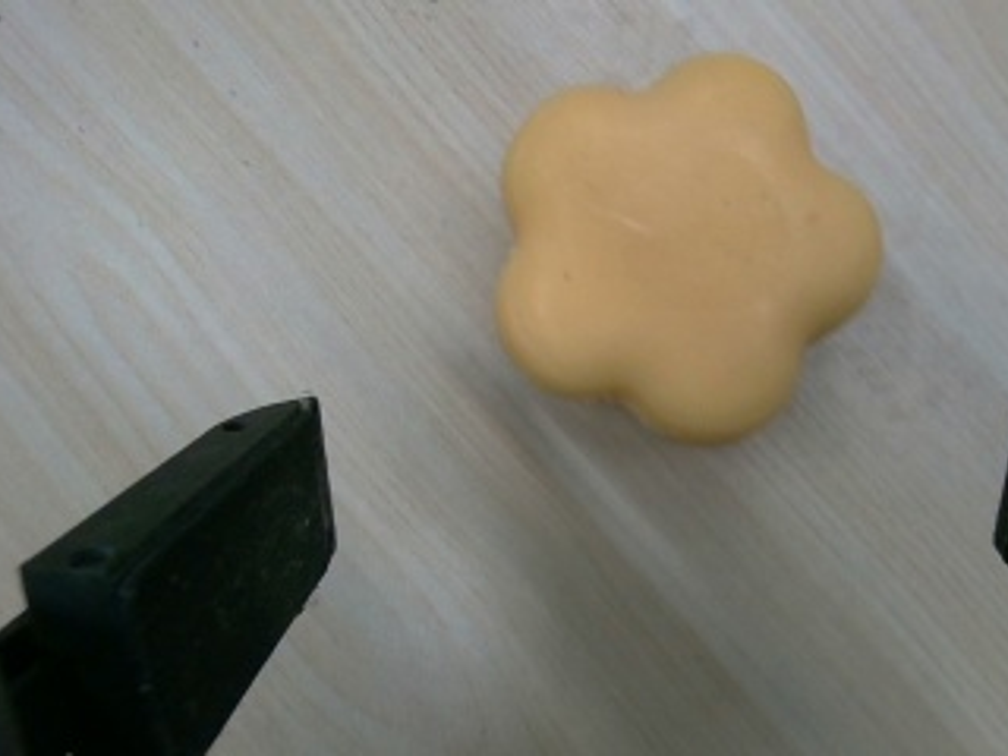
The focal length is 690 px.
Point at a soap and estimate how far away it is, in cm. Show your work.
Pixel: (688, 244)
Opposite edges: (558, 388), (788, 92)
Apparent span = √((788 - 558)² + (388 - 92)²) = 375 px
True span ≈ 6.2 cm
Depth = focal length × true span / apparent span = 690 × 6.2 / 375 = 11.4 cm
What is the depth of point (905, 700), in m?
0.139
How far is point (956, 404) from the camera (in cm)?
14.2
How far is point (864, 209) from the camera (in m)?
0.112
